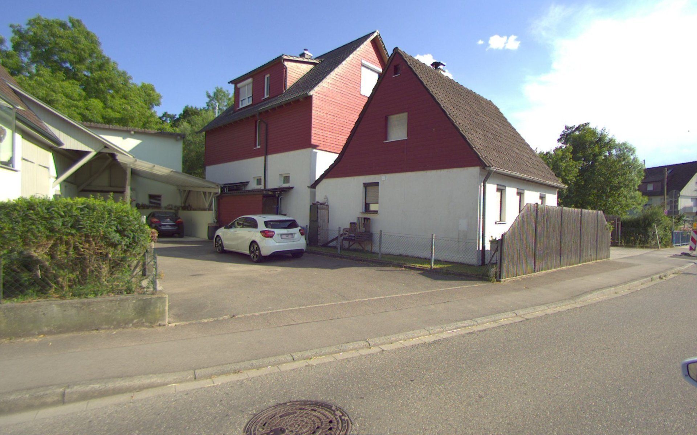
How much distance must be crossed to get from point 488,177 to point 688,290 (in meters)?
5.49

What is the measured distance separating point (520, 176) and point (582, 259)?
3877 millimetres

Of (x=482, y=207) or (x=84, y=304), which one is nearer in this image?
(x=84, y=304)

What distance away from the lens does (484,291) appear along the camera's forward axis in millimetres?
7895

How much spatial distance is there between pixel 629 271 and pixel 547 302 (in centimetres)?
611

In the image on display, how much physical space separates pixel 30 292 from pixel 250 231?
6.90 meters

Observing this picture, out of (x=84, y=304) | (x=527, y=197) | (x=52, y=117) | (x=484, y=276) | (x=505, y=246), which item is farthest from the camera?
(x=52, y=117)

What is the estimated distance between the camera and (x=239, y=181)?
1989 cm

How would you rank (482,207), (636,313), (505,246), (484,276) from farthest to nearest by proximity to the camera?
1. (482,207)
2. (484,276)
3. (505,246)
4. (636,313)

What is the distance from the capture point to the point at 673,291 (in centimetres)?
878

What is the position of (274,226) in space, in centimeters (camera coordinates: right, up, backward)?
(-249, -19, -1156)

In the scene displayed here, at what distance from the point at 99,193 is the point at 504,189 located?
21.5 metres

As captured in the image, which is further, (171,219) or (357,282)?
(171,219)

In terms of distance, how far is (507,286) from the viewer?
8479 millimetres

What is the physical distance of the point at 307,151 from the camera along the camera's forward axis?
15792 mm

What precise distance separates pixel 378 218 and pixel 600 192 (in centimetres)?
3597

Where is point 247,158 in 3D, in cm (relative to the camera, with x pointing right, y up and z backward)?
(-558, 320, -1919)

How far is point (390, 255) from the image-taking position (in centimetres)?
1242

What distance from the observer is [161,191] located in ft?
73.2

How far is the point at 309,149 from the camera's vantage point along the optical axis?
15761 millimetres

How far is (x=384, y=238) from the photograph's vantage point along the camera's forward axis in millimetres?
12660

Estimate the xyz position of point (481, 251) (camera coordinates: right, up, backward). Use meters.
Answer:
(3.80, -0.88, -10.39)

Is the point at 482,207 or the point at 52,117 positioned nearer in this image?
the point at 482,207
